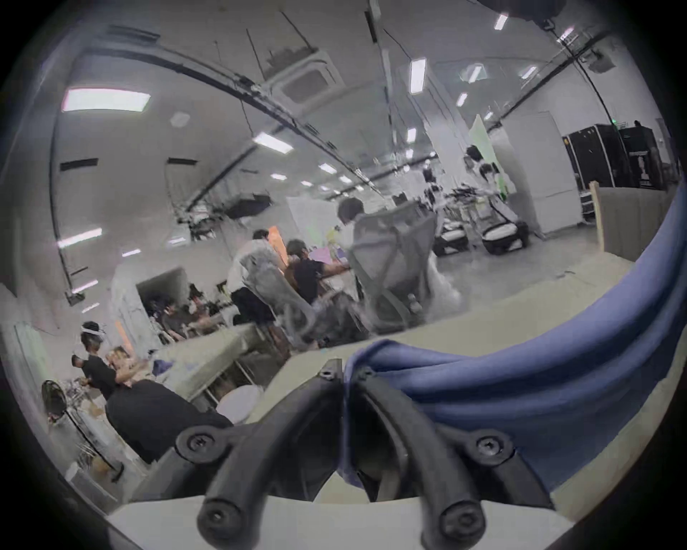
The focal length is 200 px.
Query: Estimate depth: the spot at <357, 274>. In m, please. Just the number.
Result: 1.0
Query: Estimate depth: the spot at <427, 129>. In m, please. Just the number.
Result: 4.4
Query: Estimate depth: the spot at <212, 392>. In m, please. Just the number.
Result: 1.2
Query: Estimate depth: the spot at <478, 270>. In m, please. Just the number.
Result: 2.2
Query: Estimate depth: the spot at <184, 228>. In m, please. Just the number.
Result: 5.3
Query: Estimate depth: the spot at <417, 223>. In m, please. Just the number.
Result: 0.9
